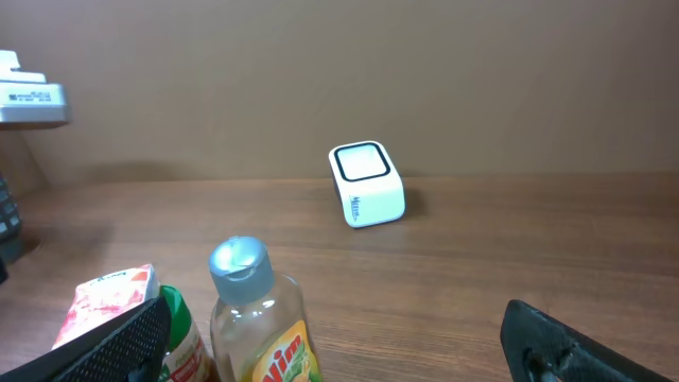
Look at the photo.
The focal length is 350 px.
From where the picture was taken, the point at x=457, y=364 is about 284 millimeters away.
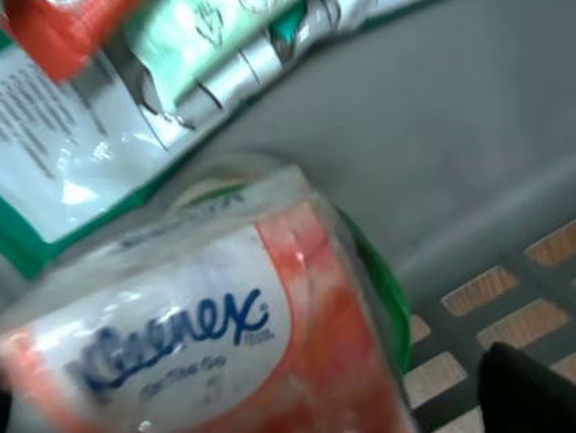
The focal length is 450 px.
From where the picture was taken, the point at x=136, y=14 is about 130 millimeters away.
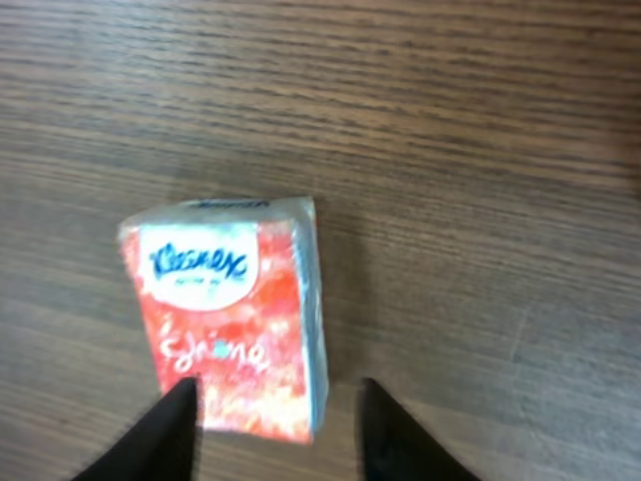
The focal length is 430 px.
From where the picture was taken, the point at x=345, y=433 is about 166 millimeters away.
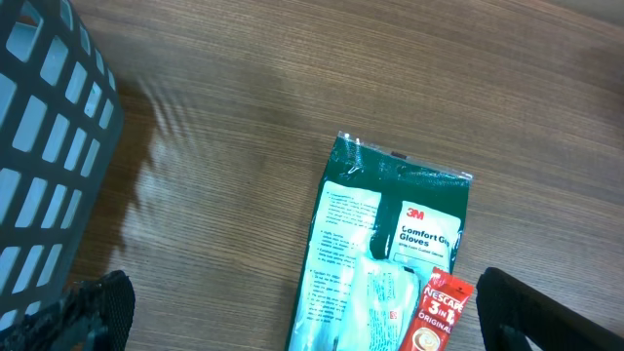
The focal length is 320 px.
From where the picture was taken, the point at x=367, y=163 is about 290 millimeters away.
